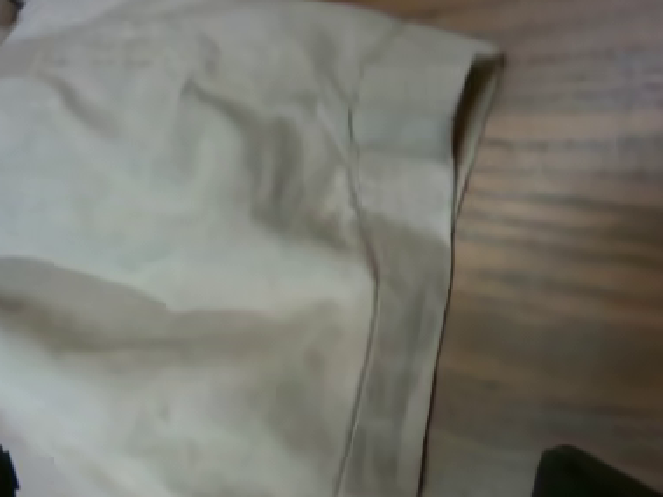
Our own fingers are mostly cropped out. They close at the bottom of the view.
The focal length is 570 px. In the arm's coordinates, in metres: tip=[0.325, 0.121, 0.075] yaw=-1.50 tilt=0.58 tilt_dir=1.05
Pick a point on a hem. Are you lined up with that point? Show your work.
Hem: at (401, 356)
Going straight down, the gripper lands at: (415, 350)
Offset right in the picture ≈ -0.004 m
Offset up in the picture ≈ -0.002 m
Picture right, in the arm's axes = (cos(yaw), sin(yaw)) = (cos(-1.50), sin(-1.50)) = (0.071, -0.997)
Picture up, in the arm's axes = (-sin(yaw), cos(yaw)) = (0.997, 0.071)
Move = offset right × picture right + offset up × picture up = -0.004 × (0.071, -0.997) + (-0.002) × (0.997, 0.071) = (-0.002, 0.004) m
New position = tip + move = (0.325, 0.121) + (-0.002, 0.004) = (0.323, 0.125) m
Distance to move = √((-0.002)² + 0.004²) = 0.004 m
Lined up (within 0.02 m)? 0.004 < 0.02, so yes
